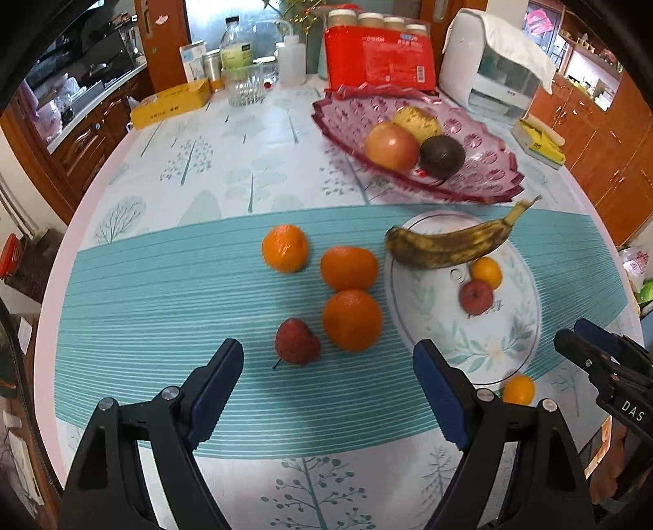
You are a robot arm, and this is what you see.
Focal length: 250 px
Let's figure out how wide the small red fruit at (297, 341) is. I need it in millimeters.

32

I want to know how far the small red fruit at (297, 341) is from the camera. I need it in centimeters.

17

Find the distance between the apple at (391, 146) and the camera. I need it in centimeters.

24

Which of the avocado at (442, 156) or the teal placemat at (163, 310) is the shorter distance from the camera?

teal placemat

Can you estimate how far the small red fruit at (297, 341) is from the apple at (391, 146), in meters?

0.22

